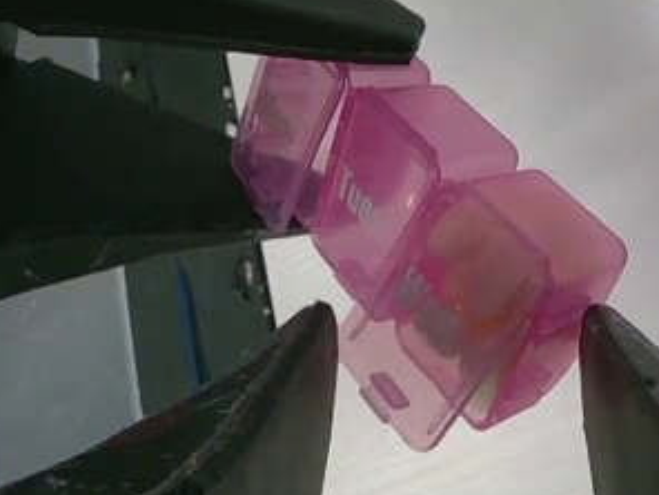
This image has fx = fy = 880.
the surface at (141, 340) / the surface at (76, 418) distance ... 9.4cm
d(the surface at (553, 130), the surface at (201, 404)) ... 16.9cm
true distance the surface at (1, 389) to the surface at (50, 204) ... 49.2cm
